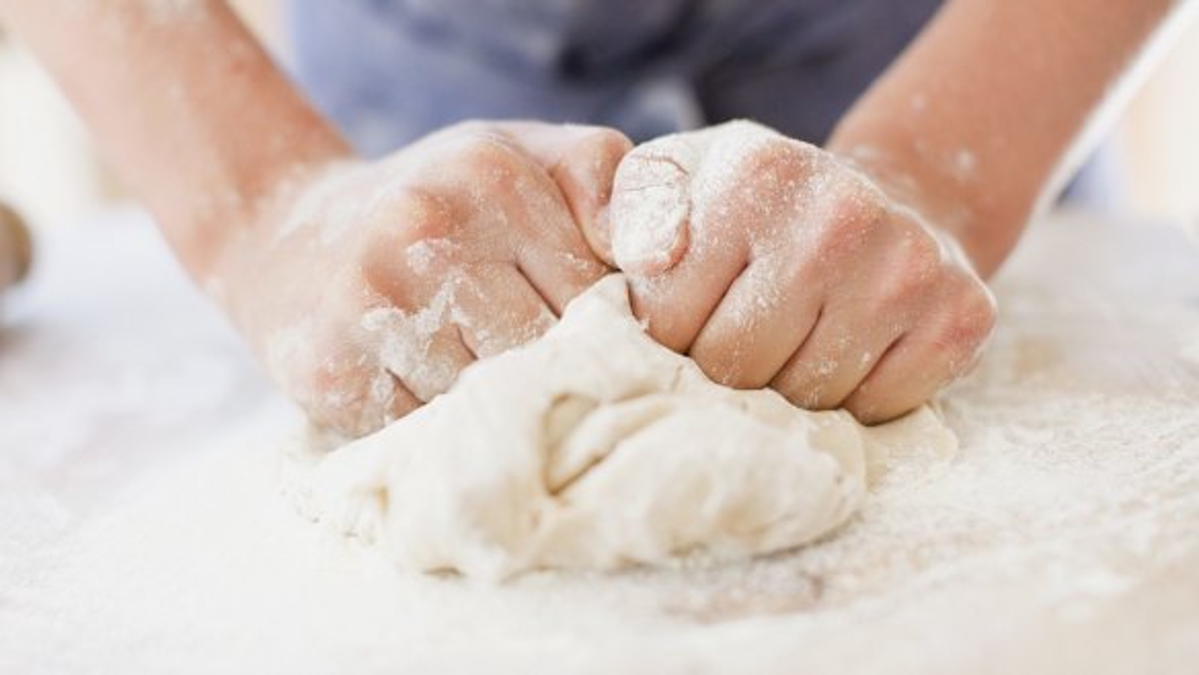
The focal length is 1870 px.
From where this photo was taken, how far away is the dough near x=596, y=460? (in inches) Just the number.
19.1
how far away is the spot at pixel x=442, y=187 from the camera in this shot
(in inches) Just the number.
21.1
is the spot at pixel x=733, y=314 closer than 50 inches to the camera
yep
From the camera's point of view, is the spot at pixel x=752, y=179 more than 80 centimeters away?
nope
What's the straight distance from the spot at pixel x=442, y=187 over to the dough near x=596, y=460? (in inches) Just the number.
4.0
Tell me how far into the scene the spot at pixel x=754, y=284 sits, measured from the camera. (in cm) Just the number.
52.1
